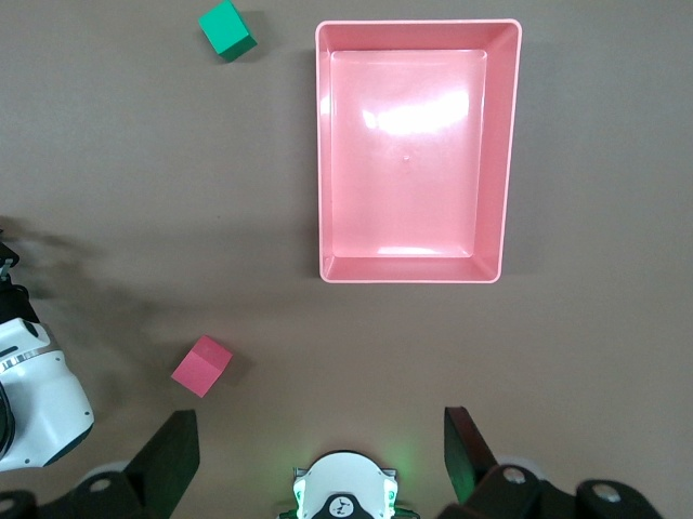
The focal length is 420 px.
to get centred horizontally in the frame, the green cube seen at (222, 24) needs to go right.
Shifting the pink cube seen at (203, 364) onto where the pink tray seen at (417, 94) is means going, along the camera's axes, 325 millimetres to the right, 399 millimetres up and 57 millimetres back.
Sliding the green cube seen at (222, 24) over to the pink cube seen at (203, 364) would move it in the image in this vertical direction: down.
